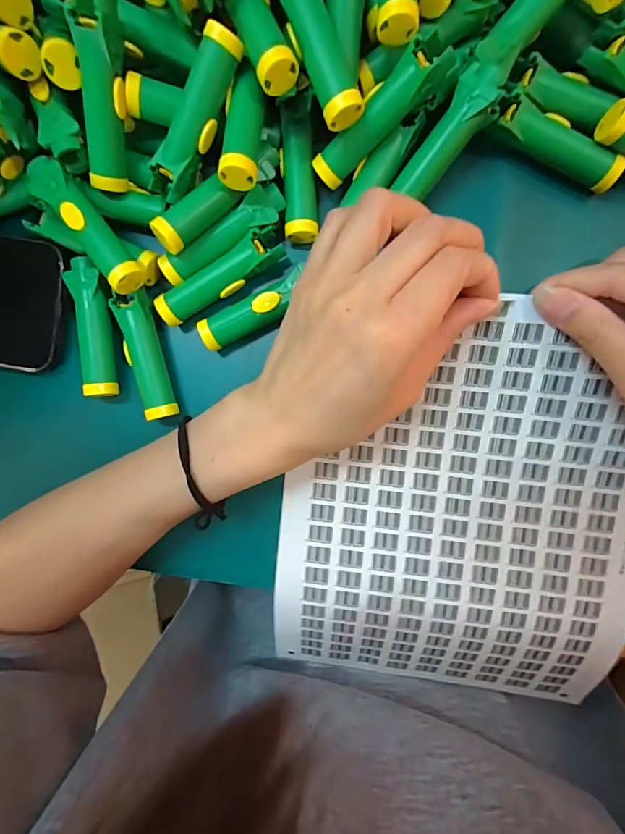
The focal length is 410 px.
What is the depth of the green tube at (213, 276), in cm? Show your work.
Opposite edges: (164, 323), (281, 244)
Physical size ~ 8.1 cm
Apparent size = sqrt((281 - 164)**2 + (323 - 244)**2) = 141 px
Distance = focal length * physical size / apparent size = 410 * 8.1 / 141 = 23.6 cm
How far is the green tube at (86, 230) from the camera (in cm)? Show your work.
Opposite edges: (30, 162), (138, 289)
Physical size ~ 9.1 cm
Apparent size = sqrt((138 - 30)**2 + (289 - 162)**2) = 167 px
Distance = focal length * physical size / apparent size = 410 * 9.1 / 167 = 22.3 cm
